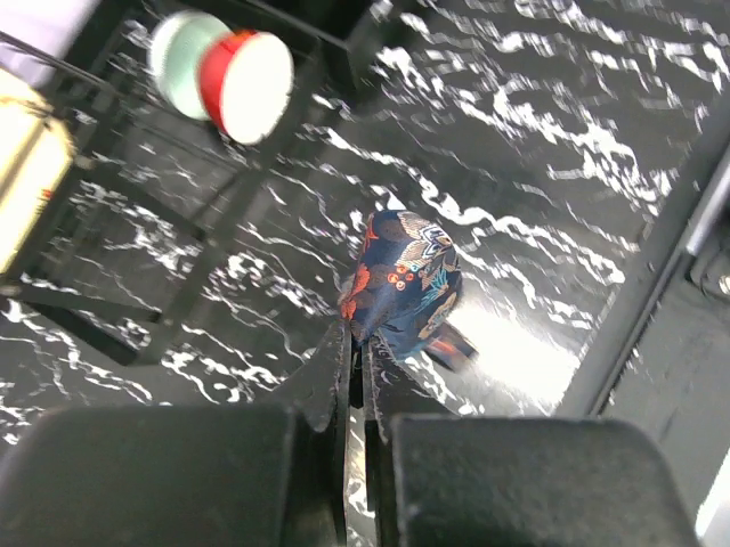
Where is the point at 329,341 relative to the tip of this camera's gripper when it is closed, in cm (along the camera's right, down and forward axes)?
(-0.9, -0.1, -2.3)

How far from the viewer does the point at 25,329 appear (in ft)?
1.77

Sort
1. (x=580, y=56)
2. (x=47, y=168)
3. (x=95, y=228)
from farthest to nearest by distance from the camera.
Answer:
(x=95, y=228), (x=580, y=56), (x=47, y=168)

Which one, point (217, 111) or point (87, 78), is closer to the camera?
point (87, 78)

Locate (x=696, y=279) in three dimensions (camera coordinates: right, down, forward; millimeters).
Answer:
(344, 2, 459)

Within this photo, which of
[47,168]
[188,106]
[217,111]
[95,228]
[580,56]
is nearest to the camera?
[47,168]

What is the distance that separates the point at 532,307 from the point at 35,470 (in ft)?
1.62

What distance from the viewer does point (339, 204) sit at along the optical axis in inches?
20.51

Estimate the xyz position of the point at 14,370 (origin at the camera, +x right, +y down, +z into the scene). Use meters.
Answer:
(-0.427, 0.113, 0.533)

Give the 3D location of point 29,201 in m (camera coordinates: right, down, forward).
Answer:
(-0.220, -0.050, 0.286)

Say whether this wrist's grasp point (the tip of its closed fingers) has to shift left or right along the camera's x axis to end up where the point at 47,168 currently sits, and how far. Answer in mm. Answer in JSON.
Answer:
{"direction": "left", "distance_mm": 210}

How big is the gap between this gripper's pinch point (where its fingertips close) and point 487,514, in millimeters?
109

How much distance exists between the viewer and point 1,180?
274mm

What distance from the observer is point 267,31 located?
506 mm

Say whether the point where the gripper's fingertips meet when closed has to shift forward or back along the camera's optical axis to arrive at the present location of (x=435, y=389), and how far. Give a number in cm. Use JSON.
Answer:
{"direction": "back", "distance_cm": 5.9}

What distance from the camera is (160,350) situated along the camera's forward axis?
478 millimetres

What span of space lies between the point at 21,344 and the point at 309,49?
0.49m

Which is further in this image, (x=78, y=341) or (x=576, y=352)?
(x=78, y=341)

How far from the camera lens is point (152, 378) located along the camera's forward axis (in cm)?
51.3

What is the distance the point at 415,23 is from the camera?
0.55 metres

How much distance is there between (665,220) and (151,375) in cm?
60.4

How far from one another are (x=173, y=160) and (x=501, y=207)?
0.40 m

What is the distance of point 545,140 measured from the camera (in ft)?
1.66

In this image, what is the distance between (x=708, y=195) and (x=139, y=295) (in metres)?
0.66

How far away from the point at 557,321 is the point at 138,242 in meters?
0.50

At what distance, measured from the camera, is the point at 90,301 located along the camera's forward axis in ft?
1.20
